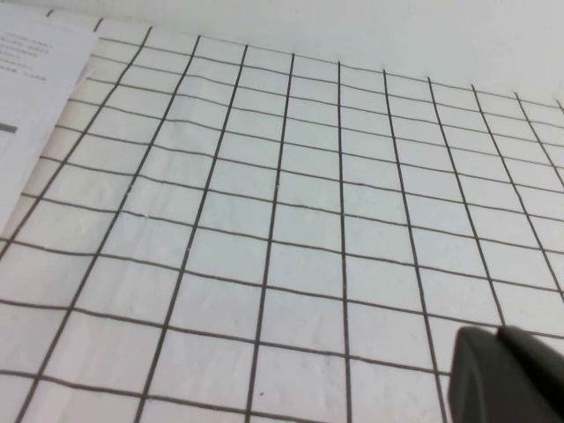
Order the book at (35, 106) and the spot at pixel (116, 227) by distance to the camera: which is closest?
The spot at pixel (116, 227).
The spot at pixel (181, 404) vs the spot at pixel (448, 241): is the first one farther from the camera? (Y/N)
N.
Is distance camera to the spot at pixel (77, 164) smaller than 9 inches? (Y/N)
N.
What's the distance from my viewpoint to the spot at pixel (562, 166)? Report lengths in inches.
About 19.2 inches.
Give the depth of the spot at pixel (337, 20) relative to the camera. Report lengths in inches.
About 21.3 inches.
The spot at pixel (508, 180) — depth? Report lengths in inches.
About 17.9 inches.
Distance between the book at (35, 106) and the spot at pixel (448, 241) please
Report lengths in inches.
About 12.1 inches.
